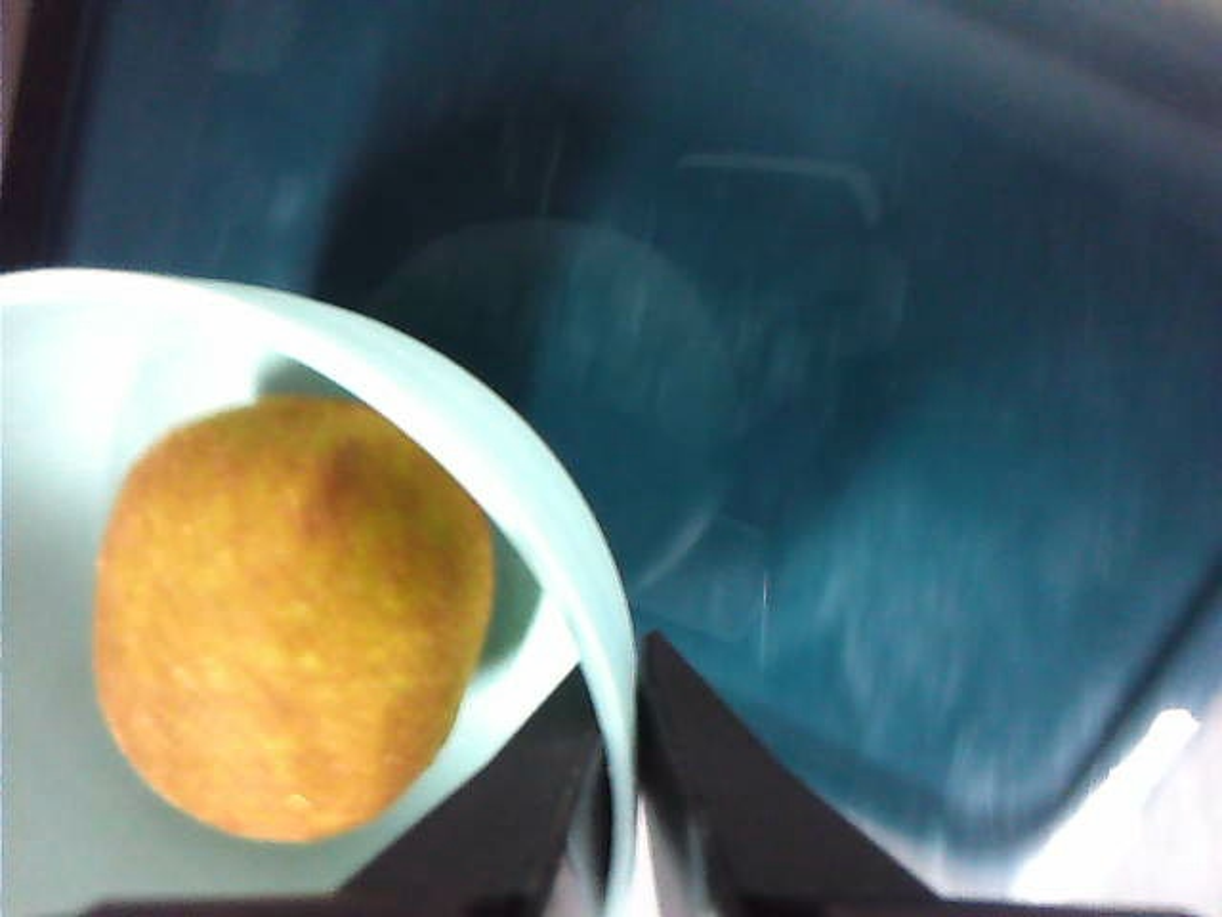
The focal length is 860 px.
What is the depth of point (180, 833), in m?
0.15
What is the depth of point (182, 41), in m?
0.17
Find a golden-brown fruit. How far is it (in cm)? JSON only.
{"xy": [294, 564], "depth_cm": 11.7}
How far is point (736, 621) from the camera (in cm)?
18.5
